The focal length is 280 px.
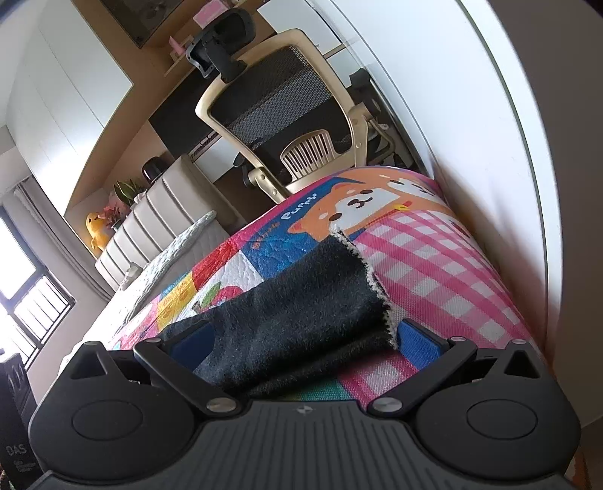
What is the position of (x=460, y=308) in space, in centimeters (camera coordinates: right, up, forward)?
(8.9, -3.0, 14.2)

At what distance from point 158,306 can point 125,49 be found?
5.225 ft

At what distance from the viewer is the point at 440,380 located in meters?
0.064

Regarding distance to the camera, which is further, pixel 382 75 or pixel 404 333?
pixel 382 75

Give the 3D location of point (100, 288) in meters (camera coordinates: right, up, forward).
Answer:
(-2.137, -0.336, 2.366)

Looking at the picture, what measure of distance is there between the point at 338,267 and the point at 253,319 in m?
0.079

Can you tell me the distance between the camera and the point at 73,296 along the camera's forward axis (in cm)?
215.4

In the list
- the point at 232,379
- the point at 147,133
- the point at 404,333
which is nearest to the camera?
the point at 404,333

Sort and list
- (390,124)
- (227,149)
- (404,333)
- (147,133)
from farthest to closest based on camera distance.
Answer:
(147,133) > (227,149) > (390,124) > (404,333)

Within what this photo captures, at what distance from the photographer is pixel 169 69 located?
4.065 feet

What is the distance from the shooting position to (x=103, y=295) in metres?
2.405

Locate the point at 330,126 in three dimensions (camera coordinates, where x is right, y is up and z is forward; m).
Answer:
(0.085, 0.428, 0.861)

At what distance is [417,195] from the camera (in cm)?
32.7

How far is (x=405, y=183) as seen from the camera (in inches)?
14.79

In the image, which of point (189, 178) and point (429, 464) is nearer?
point (429, 464)

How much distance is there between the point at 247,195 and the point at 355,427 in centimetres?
159.9

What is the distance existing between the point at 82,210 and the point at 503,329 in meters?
2.680

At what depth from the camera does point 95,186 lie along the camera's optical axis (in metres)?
1.879

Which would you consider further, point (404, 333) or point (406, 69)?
point (406, 69)

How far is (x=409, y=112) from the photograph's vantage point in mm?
404

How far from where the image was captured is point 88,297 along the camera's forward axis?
227.7cm

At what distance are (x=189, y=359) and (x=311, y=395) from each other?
72mm

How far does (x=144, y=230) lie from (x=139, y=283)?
1.477 ft
